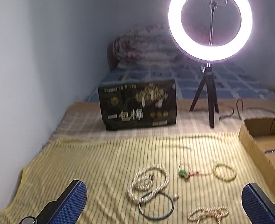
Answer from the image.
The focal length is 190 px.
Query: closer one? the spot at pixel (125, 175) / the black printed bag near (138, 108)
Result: The spot at pixel (125, 175) is nearer.
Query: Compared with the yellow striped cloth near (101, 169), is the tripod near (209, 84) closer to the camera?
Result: No
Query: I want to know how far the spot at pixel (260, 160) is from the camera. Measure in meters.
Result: Close to 0.357 meters.
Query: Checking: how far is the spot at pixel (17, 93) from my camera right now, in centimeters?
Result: It's about 44.5 centimeters away.
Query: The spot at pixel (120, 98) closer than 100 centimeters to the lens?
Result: Yes
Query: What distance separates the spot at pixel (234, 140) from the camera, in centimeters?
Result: The depth is 49.1 centimeters.
